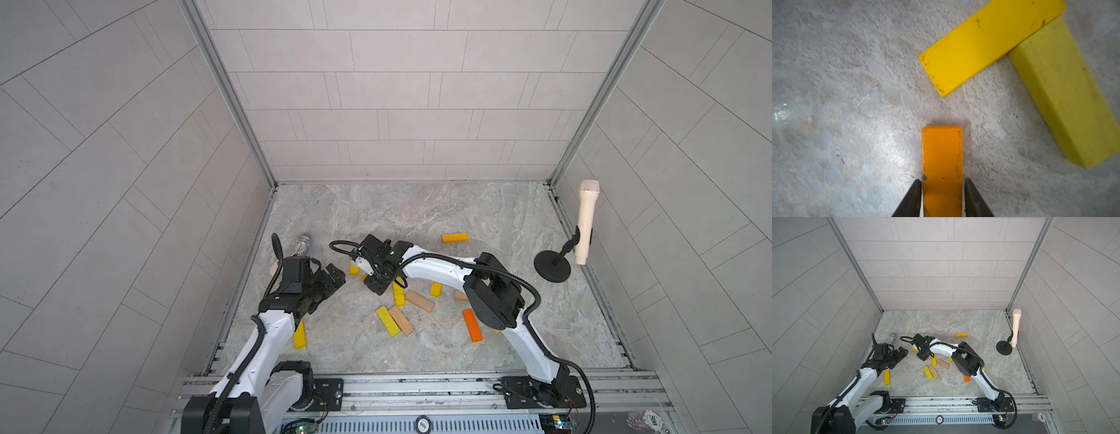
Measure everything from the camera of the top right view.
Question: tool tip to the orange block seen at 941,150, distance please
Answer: around 1.3 in

